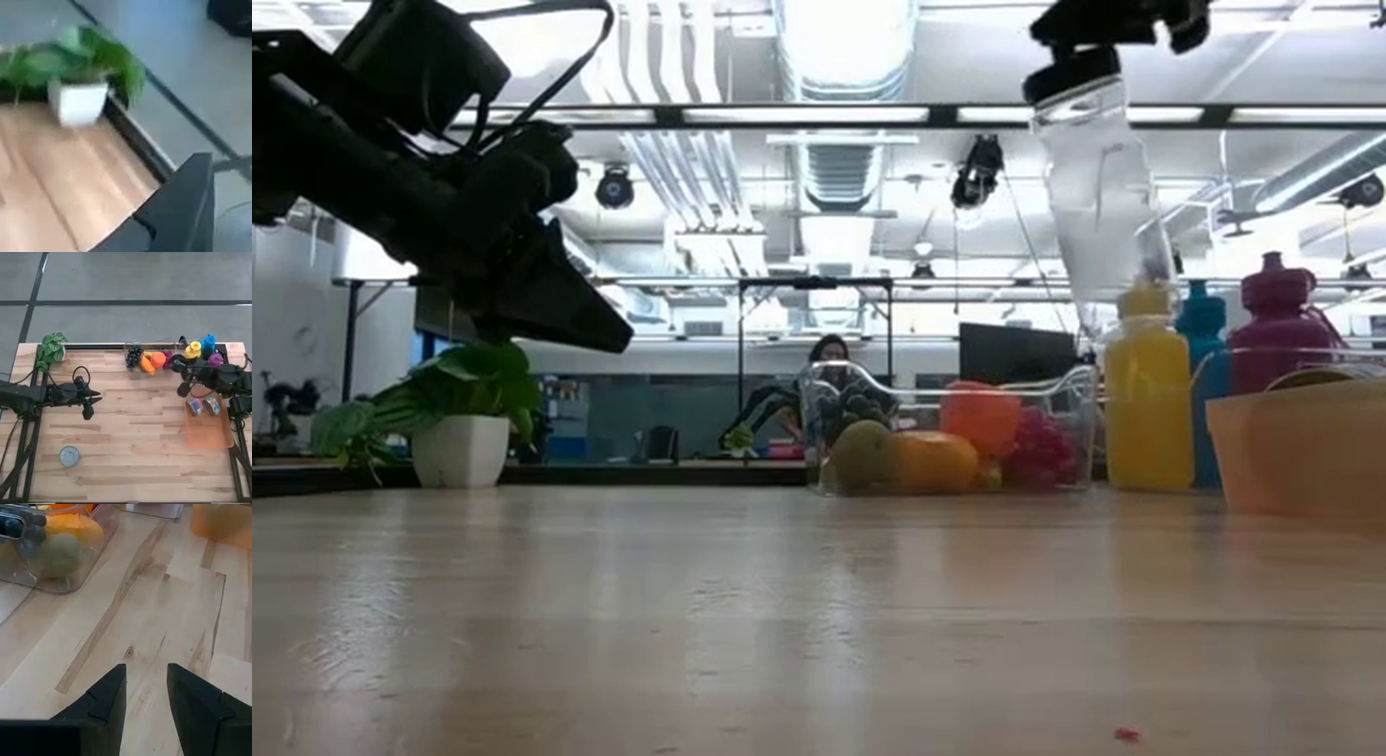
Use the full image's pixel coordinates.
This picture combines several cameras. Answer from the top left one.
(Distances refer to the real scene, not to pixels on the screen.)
* **spatial distance the spot at (x=55, y=19) to the spot at (x=96, y=76):** 270 centimeters.
* **spatial distance the spot at (x=161, y=106) to the spot at (x=193, y=141):** 32 centimeters.
* **spatial distance the spot at (x=145, y=111) to the spot at (x=140, y=9):** 148 centimeters.
* **viewer distance to the spot at (x=193, y=141):** 234 centimeters.
* **viewer distance to the spot at (x=140, y=9):** 375 centimeters.
